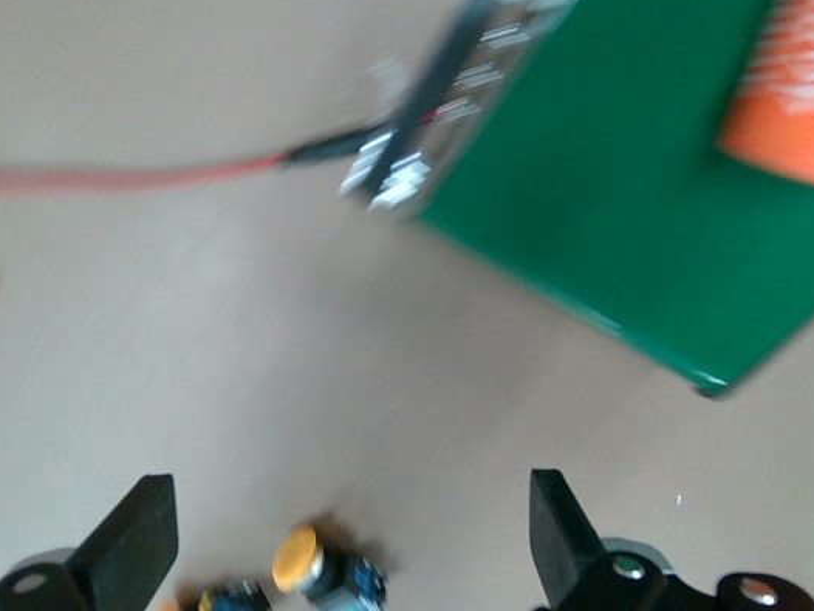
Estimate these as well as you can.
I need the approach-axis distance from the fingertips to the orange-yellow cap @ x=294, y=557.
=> I'd say 21.5 cm.
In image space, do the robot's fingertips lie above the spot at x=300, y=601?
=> Yes.
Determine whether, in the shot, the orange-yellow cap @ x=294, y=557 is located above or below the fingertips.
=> The orange-yellow cap @ x=294, y=557 appears below the fingertips in the shot.
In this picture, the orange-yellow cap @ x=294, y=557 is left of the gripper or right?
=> Left!
